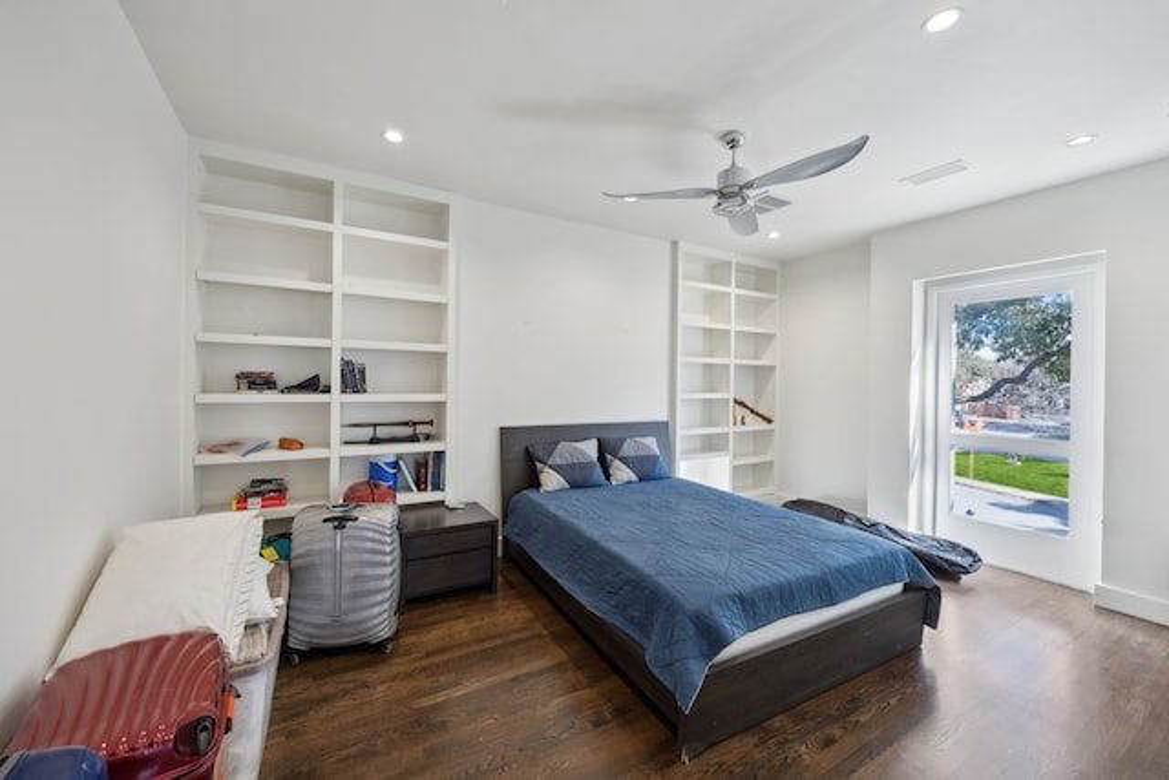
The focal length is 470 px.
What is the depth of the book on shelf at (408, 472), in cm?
329.6
